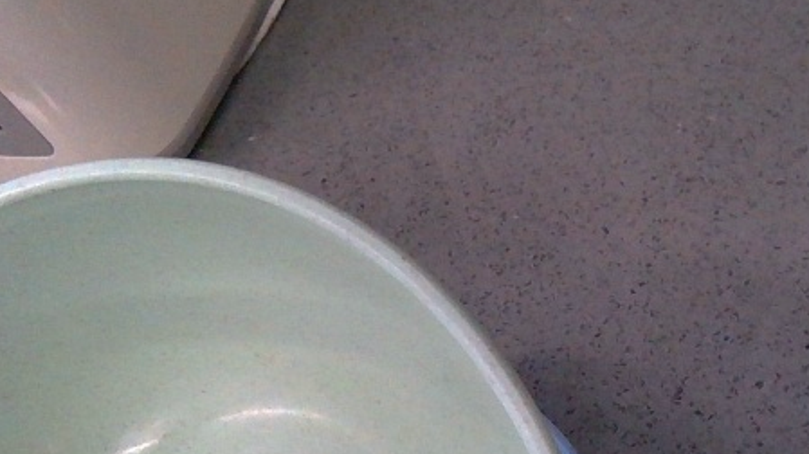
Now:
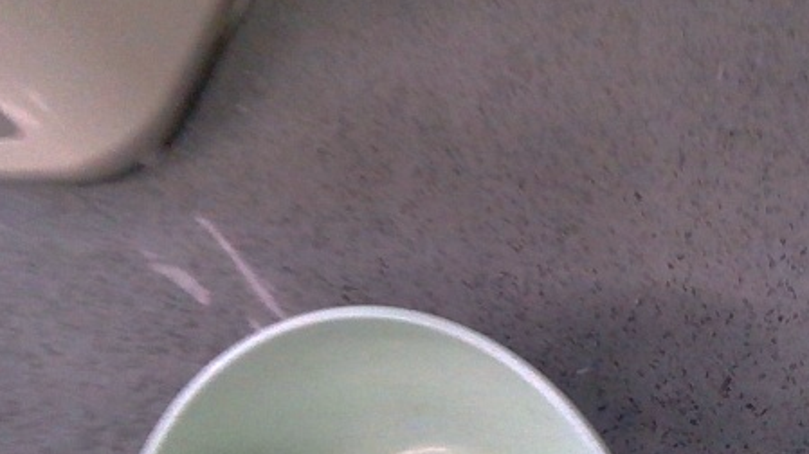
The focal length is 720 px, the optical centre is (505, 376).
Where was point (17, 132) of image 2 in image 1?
[54, 153]
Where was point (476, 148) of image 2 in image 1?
[464, 183]
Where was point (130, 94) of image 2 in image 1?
[153, 121]
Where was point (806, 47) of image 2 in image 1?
[753, 109]
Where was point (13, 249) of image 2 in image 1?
hidden
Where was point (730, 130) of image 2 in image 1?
[687, 177]
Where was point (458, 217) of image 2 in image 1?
[446, 242]
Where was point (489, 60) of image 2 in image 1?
[477, 107]
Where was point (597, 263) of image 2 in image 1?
[568, 287]
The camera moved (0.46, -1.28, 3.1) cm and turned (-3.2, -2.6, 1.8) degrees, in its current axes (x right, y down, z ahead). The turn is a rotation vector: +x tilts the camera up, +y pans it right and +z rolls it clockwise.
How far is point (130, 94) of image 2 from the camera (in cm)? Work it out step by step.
Match in image 1: (153, 121)
Lens distortion: small
Corrected for the turn = (153, 121) rotated by (3.2, 2.6, -1.8) degrees = (177, 92)
Disparity in x = 177 - 130 = 47 px
Pixels from centre = 177 - 505 = -328 px
Depth = (focal length * move right - pixels from centre * move ahead) / disparity = (720 * 0.46 - (-328) * 3.1) / 47 = (331.2 - (-1016.8)) / 47 = 1348 / 47 = 28.7 cm
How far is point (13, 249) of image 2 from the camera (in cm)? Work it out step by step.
Match in image 1: hidden, so can't triangulate
Depth: about 31.2 cm
